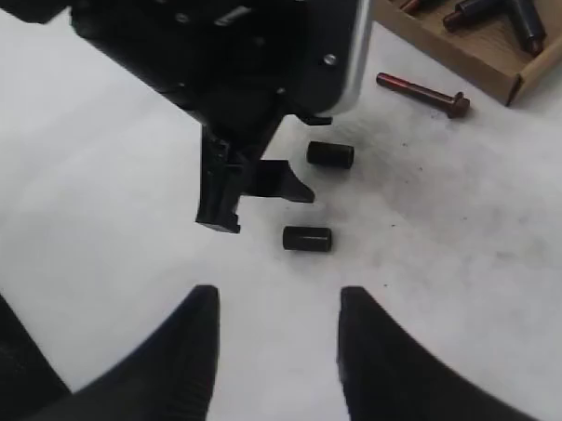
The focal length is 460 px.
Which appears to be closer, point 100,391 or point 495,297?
point 100,391

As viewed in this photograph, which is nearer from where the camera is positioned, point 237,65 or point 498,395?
point 237,65

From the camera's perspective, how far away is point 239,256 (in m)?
0.351

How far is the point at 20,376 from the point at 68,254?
0.325 ft

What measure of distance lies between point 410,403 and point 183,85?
6.93 inches

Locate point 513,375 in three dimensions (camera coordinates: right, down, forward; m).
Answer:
(0.139, 0.099, 0.280)

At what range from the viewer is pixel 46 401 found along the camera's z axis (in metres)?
0.351

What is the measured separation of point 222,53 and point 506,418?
18.7cm

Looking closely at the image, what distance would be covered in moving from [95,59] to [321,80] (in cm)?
34.2

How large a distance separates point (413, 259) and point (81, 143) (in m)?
0.314

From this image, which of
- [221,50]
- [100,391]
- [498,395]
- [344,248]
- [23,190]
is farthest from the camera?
[23,190]

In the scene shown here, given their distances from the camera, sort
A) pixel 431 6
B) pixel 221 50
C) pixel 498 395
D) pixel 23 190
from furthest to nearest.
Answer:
pixel 23 190, pixel 431 6, pixel 498 395, pixel 221 50

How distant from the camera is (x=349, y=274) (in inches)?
12.79

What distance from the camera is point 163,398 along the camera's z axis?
70mm

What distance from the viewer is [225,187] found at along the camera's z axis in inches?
9.80

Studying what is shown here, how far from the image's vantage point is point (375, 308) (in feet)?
0.343

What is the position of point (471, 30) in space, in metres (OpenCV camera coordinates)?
(0.150, -0.142, 0.356)

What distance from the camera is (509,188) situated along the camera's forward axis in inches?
12.39

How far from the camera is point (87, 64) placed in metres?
0.457

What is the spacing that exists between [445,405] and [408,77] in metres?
0.330

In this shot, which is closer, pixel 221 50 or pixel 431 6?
pixel 221 50

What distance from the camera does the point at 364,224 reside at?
1.093 ft

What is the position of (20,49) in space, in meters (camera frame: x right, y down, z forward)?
(-0.280, -0.173, 0.491)
